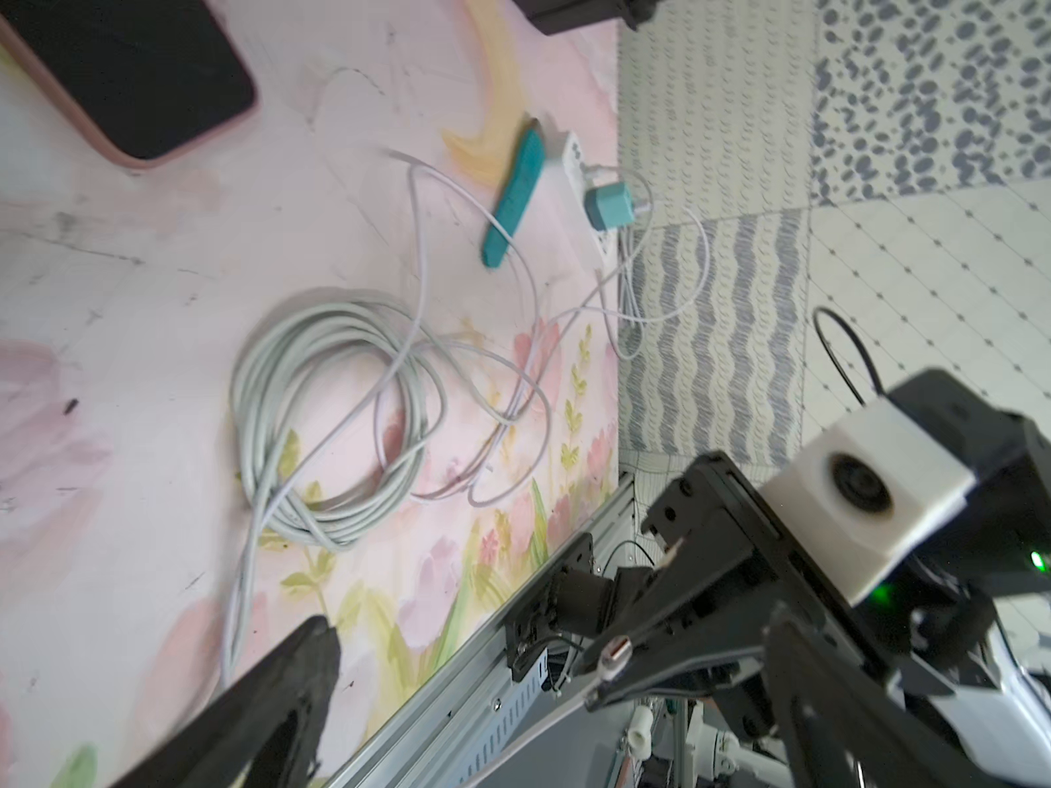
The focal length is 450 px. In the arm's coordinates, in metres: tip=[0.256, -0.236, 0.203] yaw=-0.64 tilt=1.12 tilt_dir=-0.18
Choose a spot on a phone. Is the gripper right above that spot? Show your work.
Phone: pixel (137, 67)
Spot straight below the gripper: (145, 503)
Error right in the image ≈ -0.001 m
Error up in the image ≈ 0.162 m
Image right, in the arm's axes = (cos(yaw), sin(yaw)) = (cos(-0.64), sin(-0.64)) = (0.802, -0.597)
Image up, in the arm's axes = (-sin(yaw), cos(yaw)) = (0.597, 0.802)
Move = error right * image right + error up * image up = -0.001 * (0.802, -0.597) + 0.162 * (0.597, 0.802) = (0.096, 0.131) m
Goal = tip + move = (0.256, -0.236) + (0.096, 0.131) = (0.352, -0.105) m
Distance to move = sqrt(0.096^2 + 0.131^2) = 0.162 m
Lined up (within 0.02 m)? 0.162 >= 0.02, so no
